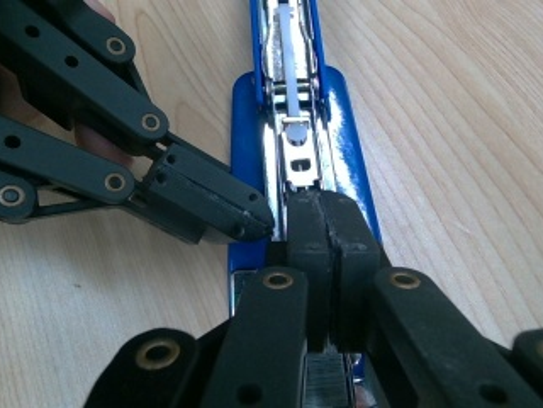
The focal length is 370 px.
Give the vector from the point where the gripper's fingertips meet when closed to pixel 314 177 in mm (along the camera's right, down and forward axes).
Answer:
(-1, -15, 4)

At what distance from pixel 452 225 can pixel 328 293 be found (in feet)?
0.288

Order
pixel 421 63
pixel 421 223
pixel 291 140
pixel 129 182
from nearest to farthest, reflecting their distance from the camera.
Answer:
pixel 129 182, pixel 291 140, pixel 421 223, pixel 421 63

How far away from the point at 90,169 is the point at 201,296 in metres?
0.066

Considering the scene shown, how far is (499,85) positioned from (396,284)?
0.462 ft

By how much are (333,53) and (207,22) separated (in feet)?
0.209

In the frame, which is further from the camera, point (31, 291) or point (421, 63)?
point (421, 63)

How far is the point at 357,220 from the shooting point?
3.26 inches

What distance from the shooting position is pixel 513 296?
13.2 cm

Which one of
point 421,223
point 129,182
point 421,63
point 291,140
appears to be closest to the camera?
point 129,182

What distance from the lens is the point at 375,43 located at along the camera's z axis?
0.565ft

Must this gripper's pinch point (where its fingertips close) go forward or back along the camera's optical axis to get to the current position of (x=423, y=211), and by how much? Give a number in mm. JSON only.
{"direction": "forward", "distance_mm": 33}

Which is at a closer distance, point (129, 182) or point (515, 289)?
point (129, 182)

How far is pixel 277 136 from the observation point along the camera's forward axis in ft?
0.422

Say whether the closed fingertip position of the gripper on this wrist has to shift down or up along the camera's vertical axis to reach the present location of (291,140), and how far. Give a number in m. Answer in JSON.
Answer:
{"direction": "up", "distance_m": 0.027}

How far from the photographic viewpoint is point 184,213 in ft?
0.345

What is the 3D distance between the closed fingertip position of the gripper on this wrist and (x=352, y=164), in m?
0.040

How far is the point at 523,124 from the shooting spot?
0.154 m

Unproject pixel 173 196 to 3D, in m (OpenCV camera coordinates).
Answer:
(-0.026, -0.002, 0.102)

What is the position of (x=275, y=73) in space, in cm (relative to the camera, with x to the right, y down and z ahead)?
(0.2, -4.7, 13.2)

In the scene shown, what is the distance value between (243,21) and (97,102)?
0.357 feet

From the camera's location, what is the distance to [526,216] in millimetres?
141

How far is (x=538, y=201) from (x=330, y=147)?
8.9 cm

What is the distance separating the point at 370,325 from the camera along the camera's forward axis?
0.073 meters

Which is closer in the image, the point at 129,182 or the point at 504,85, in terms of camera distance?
the point at 129,182

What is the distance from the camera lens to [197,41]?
178mm

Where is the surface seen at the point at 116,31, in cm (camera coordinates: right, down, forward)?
(-4.2, -4.7, 10.2)
